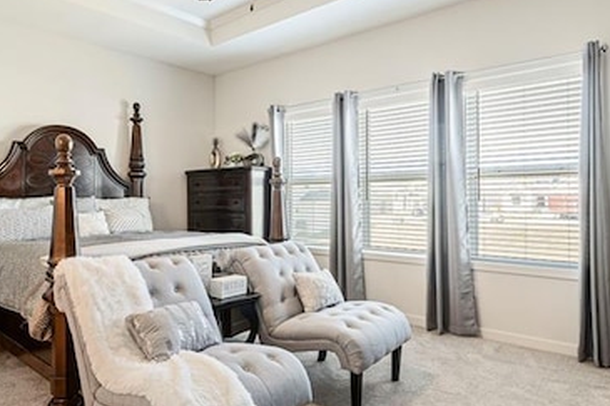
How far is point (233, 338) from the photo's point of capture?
12.0ft

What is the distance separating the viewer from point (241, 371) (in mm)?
1924

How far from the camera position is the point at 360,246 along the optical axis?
4806 mm

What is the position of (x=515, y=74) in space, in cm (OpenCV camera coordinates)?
(168, -103, 388)

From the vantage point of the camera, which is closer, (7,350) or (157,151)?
(7,350)

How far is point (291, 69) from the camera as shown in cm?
536

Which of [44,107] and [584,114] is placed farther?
[44,107]

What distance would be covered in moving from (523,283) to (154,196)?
3.97 meters

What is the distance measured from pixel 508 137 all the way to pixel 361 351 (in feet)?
7.91

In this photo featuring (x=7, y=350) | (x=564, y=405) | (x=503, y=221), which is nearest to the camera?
(x=564, y=405)

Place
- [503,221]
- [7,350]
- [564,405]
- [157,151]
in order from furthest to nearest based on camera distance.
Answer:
[157,151], [503,221], [7,350], [564,405]

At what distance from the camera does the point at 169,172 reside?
18.7 feet

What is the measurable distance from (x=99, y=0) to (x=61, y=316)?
296cm

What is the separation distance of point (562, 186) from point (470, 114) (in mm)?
937

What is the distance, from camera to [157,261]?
239cm

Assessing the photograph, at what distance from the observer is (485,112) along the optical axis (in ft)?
13.4

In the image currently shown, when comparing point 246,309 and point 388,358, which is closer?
point 246,309

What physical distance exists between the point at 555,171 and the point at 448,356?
165cm

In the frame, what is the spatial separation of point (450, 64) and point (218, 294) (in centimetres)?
289

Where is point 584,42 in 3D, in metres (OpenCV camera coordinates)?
(2.03, -1.17, 3.55)

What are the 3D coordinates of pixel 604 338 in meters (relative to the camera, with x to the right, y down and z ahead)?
(2.05, 0.93, 3.36)

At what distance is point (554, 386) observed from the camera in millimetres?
3033

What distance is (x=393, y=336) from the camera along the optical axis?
9.28 feet
